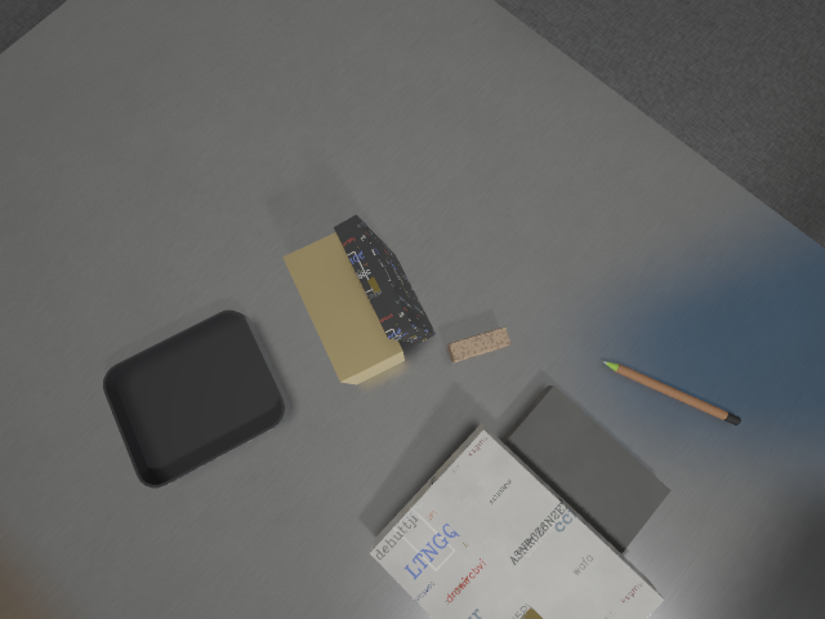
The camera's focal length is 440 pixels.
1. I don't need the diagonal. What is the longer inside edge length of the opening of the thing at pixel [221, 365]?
around 13.0 cm
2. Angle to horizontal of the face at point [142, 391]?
around 0°
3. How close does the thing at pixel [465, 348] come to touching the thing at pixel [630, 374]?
around 8.8 cm
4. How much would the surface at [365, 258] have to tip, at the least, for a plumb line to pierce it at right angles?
around 11°
